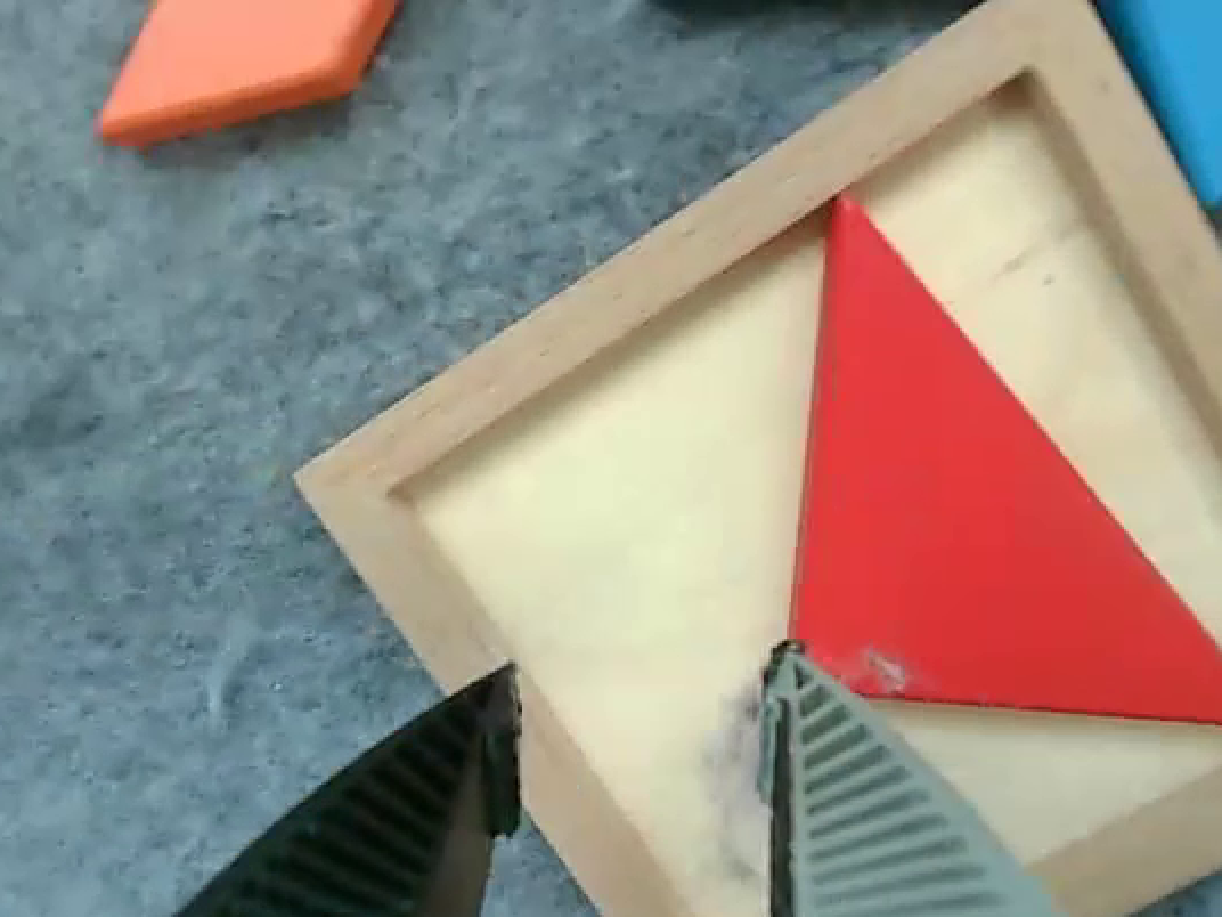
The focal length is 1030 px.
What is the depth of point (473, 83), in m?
0.141
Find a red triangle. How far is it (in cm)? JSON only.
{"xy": [965, 550], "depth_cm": 14.2}
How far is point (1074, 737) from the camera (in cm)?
15.2
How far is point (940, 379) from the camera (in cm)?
13.8
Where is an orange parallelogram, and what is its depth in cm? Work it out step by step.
Pixel: (247, 55)
Opposite edges: (119, 74), (363, 74)
Span in pixels = 363 - 119 = 244 px
True span ~ 3.1 cm
Depth = focal length * true span / span in pixels = 1030 * 3.1 / 244 = 13.1 cm
